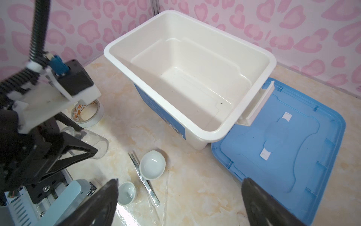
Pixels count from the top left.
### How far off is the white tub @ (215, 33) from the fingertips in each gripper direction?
Shift 9.1 centimeters right, 11.2 centimeters up and 29.6 centimeters forward.

